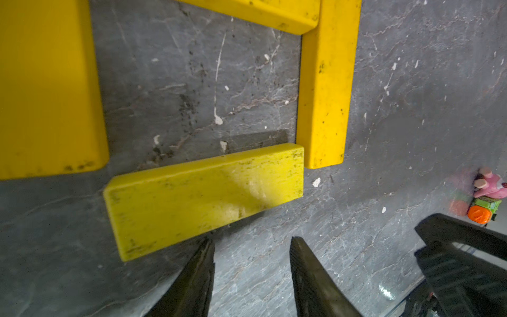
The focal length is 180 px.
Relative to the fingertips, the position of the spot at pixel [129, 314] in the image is lower.
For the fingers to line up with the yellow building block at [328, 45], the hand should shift 0.039 m to the right.
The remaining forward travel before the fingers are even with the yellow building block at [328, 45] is 0.041 m.
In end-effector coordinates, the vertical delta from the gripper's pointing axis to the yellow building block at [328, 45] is 0.092 m up.
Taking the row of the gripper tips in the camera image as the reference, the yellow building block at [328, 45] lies above it.
